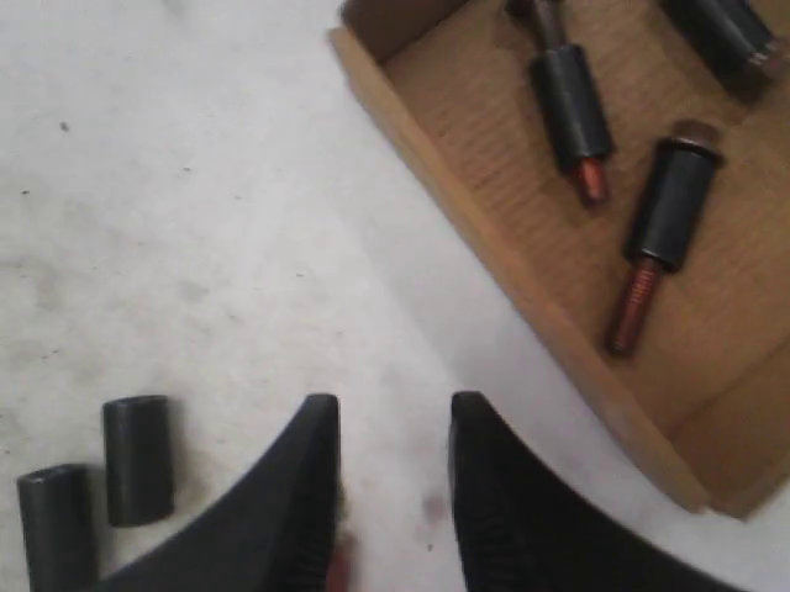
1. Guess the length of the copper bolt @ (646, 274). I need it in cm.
3.1 centimetres
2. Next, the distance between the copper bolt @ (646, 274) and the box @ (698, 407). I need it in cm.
4.6 centimetres
